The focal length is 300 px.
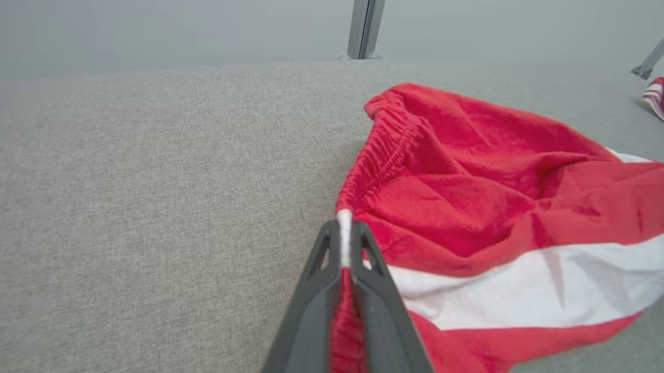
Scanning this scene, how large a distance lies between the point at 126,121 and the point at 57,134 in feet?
0.146

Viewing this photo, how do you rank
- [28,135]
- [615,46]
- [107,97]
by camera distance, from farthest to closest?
[615,46], [107,97], [28,135]

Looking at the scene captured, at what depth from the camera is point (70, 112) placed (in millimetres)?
241

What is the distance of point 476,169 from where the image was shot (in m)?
0.188

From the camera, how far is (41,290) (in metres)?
0.143

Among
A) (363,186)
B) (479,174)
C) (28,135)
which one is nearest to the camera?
(363,186)

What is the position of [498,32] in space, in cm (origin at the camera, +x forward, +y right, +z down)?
(72.4, 40.8, -37.8)

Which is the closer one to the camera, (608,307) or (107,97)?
(608,307)

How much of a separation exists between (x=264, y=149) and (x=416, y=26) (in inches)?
23.23

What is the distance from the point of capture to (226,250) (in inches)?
6.47

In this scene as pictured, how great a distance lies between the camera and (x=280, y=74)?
30.6 cm

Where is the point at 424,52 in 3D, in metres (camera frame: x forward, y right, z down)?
(0.703, 0.215, -0.311)

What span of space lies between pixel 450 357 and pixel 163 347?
0.400 ft

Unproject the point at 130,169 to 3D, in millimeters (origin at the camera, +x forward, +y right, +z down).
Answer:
(200, -128, -11)

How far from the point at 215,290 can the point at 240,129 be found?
0.130 metres

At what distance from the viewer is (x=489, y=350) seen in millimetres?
113

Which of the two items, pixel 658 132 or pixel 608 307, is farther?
pixel 658 132

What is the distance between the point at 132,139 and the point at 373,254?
0.211 m

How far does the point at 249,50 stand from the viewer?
1.945 feet

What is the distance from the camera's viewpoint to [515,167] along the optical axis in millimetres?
189

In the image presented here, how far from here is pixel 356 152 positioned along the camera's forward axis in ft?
0.743

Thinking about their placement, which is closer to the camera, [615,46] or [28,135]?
[28,135]

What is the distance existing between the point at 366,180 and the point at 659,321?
0.665 ft
